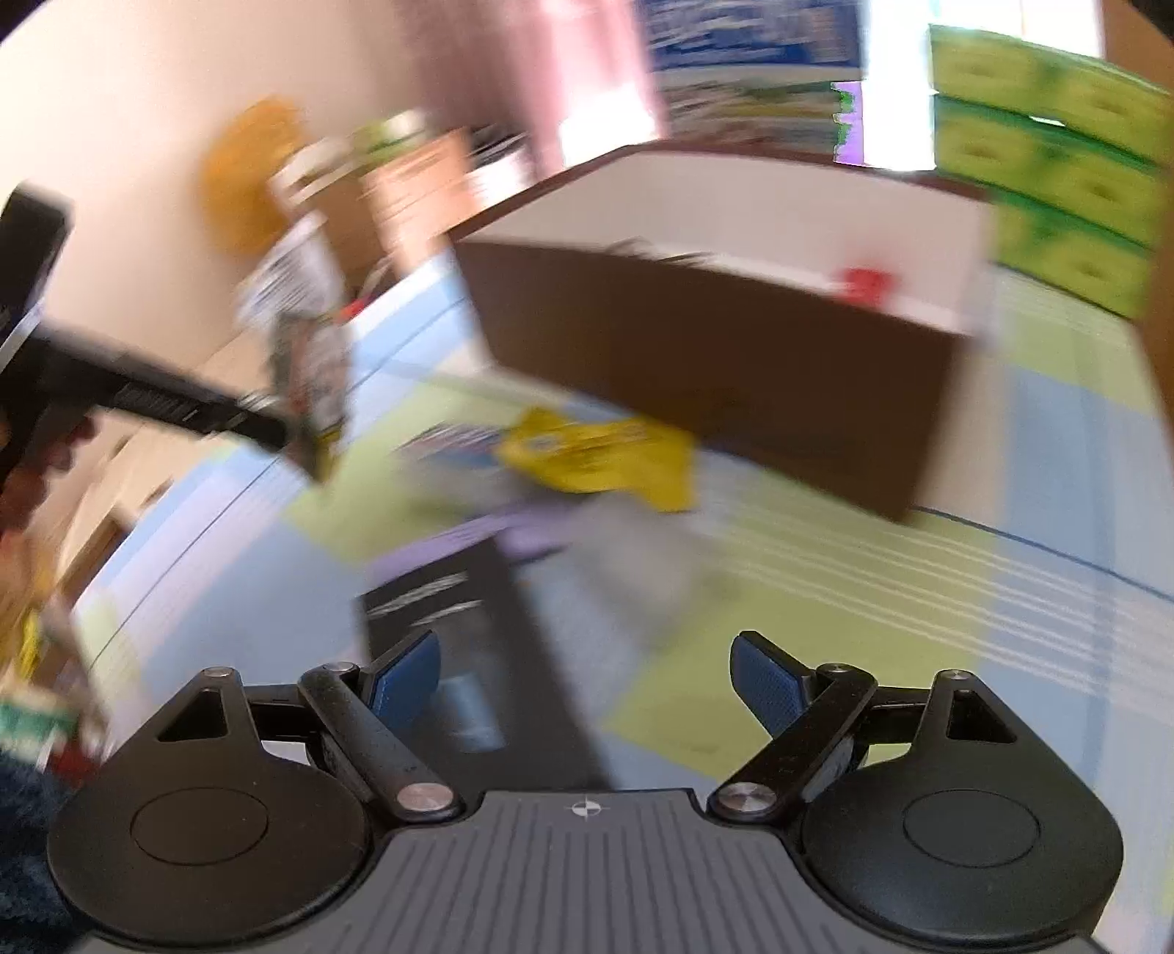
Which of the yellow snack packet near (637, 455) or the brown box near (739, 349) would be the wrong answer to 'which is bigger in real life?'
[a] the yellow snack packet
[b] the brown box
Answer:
[a] the yellow snack packet
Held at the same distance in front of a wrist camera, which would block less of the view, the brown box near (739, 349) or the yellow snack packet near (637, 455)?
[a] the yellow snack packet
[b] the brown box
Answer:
[a] the yellow snack packet
